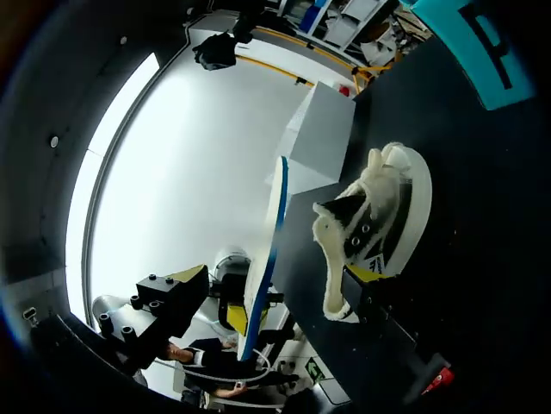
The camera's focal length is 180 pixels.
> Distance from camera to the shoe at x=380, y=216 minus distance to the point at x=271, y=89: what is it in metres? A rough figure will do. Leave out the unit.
-1.48
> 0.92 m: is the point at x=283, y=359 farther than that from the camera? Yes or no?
yes
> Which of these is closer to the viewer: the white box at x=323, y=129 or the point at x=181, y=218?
white box at x=323, y=129
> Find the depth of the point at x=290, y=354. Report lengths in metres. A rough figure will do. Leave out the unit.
1.40
